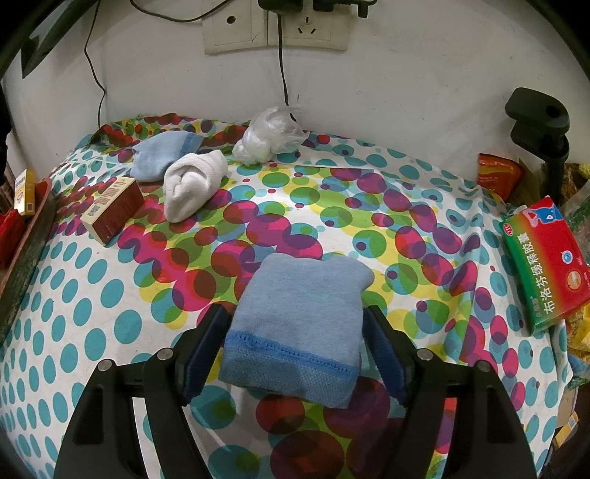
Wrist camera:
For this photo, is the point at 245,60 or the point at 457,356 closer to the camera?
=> the point at 457,356
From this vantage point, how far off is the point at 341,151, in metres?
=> around 0.226 metres
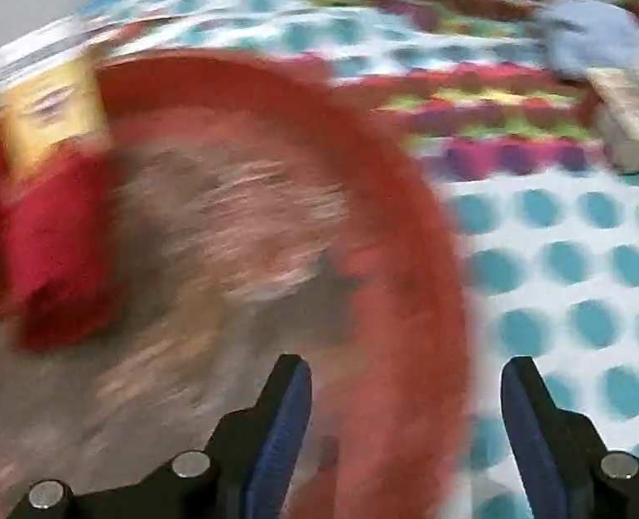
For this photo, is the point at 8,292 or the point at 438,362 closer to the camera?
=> the point at 438,362
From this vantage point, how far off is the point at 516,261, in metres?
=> around 0.218 metres
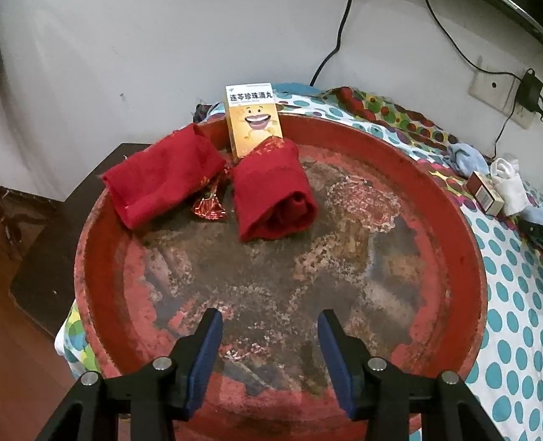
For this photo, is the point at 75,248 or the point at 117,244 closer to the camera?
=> the point at 117,244
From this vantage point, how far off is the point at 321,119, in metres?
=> around 0.280 metres
